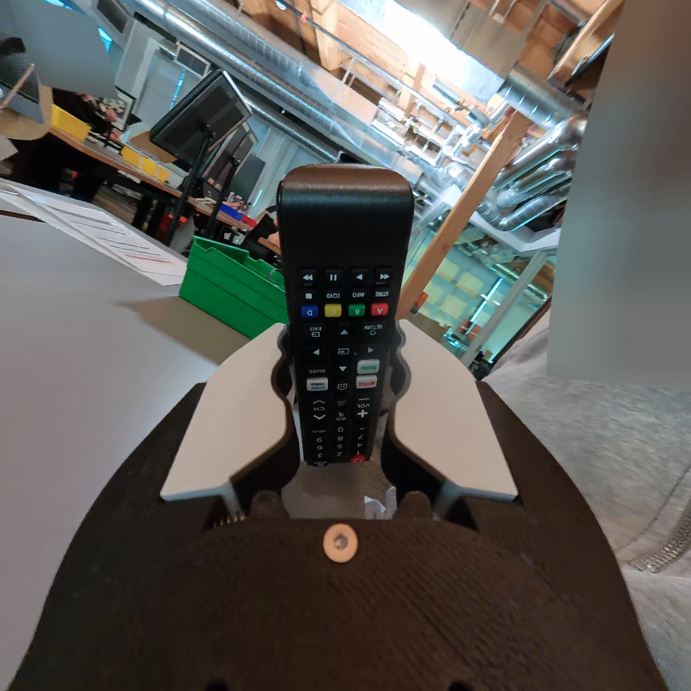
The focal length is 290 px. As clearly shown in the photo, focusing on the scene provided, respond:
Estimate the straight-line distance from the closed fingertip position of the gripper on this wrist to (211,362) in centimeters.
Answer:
26.8

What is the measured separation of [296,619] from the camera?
42mm

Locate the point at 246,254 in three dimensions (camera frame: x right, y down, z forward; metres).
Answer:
(-0.221, -0.203, 0.646)

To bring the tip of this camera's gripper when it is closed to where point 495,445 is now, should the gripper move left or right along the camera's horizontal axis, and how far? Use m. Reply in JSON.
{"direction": "right", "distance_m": 0.038}

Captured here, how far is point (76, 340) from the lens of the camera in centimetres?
26.4

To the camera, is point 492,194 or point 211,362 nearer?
point 211,362

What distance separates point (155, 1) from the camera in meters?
4.453

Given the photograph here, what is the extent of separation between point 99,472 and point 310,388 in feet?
0.488

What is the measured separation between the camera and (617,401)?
0.219 meters

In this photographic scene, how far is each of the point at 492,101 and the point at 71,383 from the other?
138.71 inches

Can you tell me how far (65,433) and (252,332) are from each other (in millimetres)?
312

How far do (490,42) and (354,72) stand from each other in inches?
119.43

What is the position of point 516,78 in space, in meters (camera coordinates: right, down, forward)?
(1.244, -1.946, 2.111)

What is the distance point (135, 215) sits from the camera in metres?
2.774

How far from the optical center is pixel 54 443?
17.6 cm

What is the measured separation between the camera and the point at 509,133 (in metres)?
2.599

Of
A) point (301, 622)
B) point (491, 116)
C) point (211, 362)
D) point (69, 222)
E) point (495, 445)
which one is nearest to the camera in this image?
point (301, 622)

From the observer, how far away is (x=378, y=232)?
3.82 inches

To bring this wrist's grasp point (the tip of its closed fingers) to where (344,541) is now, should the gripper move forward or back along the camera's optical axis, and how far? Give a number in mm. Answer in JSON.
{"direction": "back", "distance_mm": 92}

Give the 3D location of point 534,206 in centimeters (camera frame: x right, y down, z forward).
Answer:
(212.4, -156.6, 325.6)

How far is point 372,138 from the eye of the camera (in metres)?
4.820

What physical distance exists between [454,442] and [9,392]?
0.271 meters

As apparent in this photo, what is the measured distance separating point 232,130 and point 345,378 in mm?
1375

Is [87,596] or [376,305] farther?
[376,305]

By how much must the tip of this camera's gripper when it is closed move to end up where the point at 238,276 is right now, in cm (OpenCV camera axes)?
(-16.8, -10.0, 31.3)

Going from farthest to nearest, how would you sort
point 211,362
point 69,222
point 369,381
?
point 69,222, point 211,362, point 369,381
